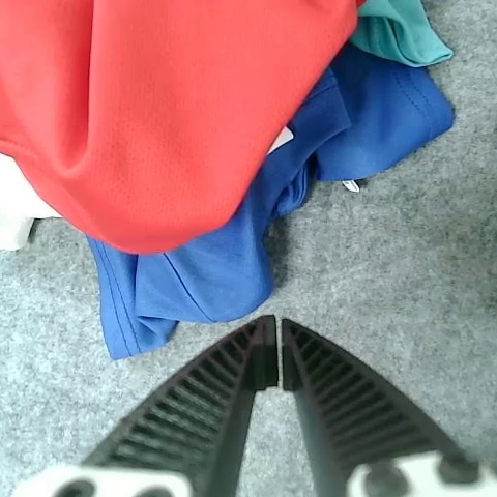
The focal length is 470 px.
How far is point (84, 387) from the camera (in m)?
0.271
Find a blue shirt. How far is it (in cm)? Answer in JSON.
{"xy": [232, 250], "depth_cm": 22.5}
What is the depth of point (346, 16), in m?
0.135
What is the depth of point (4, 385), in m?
0.281
